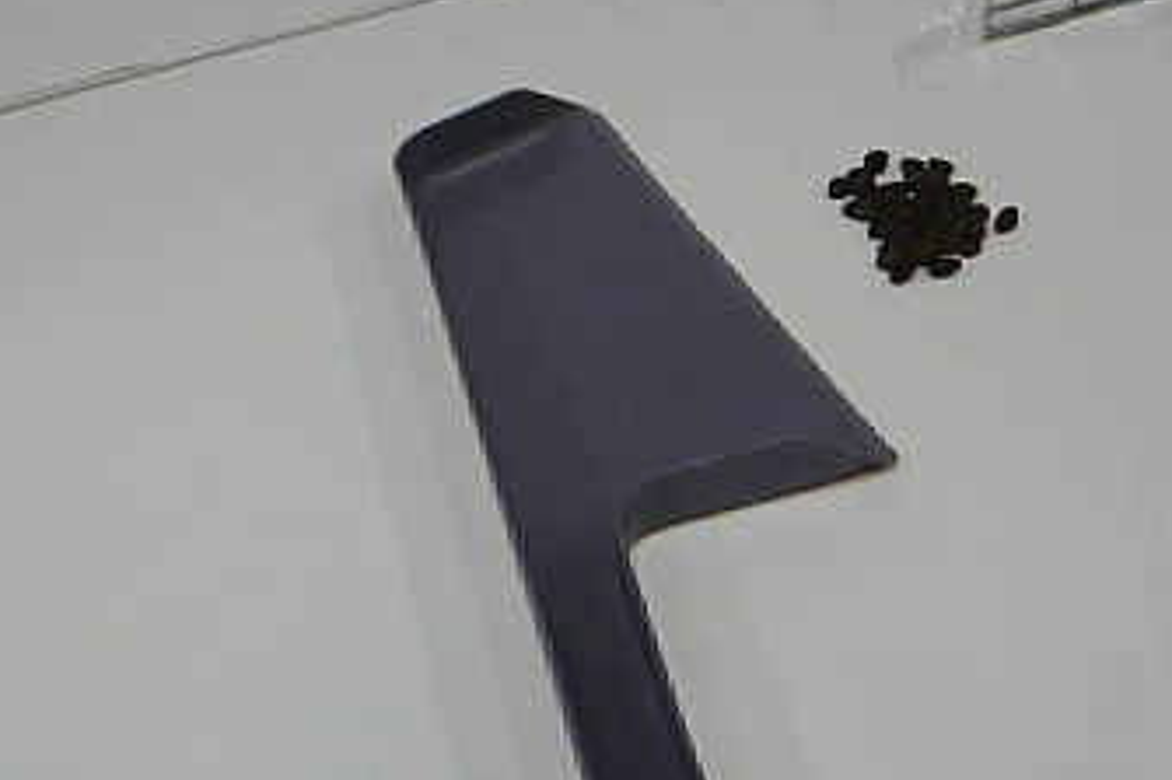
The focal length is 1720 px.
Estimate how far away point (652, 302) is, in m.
0.568
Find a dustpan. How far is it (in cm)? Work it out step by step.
Location: (624, 403)
Edge pixels: (513, 548), (878, 437)
Size in pixels = sqrt((878 - 513)^2 + (548 - 437)^2) = 382 px
True size: about 11.5 cm
Distance from the camera = focal length * true size / size in pixels = 1720 * 11.5 / 382 = 51.8 cm
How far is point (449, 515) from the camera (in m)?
0.517
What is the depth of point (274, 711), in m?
0.472
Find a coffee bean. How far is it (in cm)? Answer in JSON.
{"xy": [921, 222], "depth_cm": 58.8}
